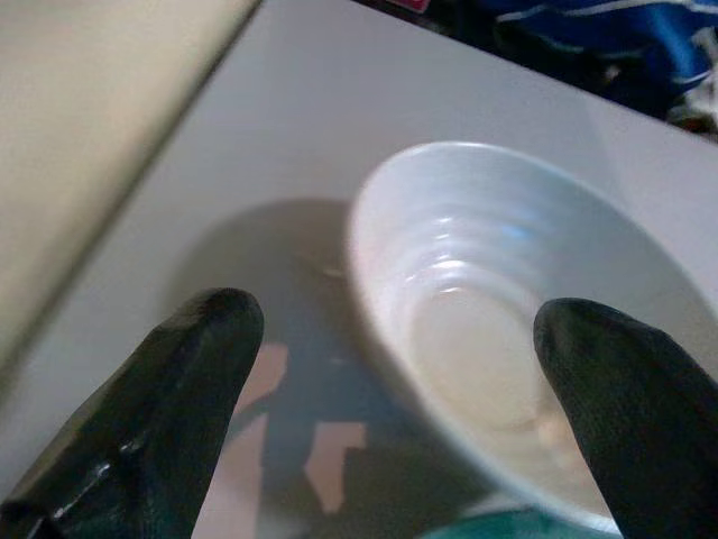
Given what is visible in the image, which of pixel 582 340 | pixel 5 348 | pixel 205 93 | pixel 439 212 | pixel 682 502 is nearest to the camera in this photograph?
pixel 682 502

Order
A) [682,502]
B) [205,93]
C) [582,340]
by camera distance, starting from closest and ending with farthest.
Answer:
[682,502] → [582,340] → [205,93]

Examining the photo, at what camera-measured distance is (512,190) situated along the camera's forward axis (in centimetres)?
20.6

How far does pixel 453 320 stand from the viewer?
219 millimetres

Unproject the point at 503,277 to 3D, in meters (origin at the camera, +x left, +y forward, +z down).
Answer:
(-0.068, 0.224, 0.004)

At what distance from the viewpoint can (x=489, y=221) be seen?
213mm

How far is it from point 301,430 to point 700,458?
14.1 centimetres

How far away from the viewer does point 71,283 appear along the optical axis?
0.623 feet

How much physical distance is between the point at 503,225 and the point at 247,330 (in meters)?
0.152

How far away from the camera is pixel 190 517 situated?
0.235 feet

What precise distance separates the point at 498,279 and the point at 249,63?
23.3 cm

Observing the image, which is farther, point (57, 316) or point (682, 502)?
point (57, 316)

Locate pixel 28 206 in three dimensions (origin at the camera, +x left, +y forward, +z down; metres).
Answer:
(0.110, 0.149, -0.021)

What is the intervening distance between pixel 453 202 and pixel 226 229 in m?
0.113

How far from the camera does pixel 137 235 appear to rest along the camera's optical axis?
21.5cm

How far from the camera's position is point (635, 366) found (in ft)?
0.239

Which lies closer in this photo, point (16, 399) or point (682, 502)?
point (682, 502)

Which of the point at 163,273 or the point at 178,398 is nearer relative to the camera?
the point at 178,398

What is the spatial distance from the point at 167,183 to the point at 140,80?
0.053 meters

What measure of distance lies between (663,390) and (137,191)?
0.763ft

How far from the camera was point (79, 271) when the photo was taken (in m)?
0.195

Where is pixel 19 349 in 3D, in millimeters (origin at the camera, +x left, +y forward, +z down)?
(129, 169, 30)

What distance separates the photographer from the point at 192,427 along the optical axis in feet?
0.229
